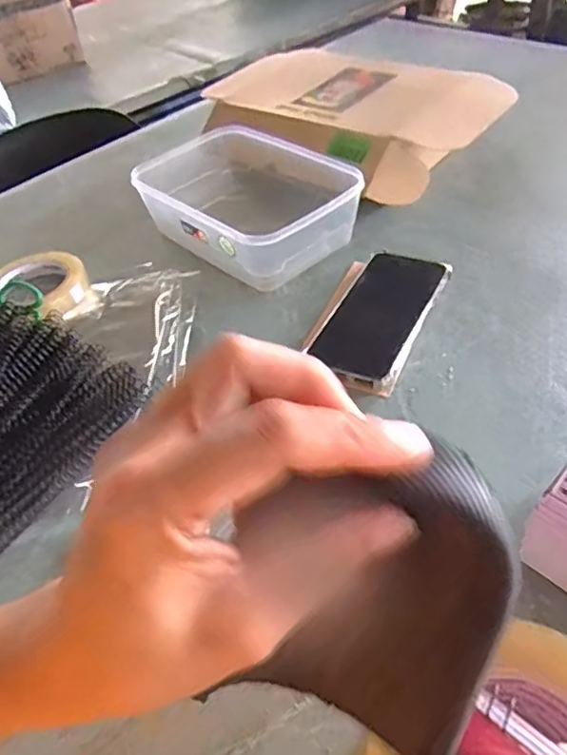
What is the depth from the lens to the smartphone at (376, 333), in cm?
53.6
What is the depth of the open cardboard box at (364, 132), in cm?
74.9
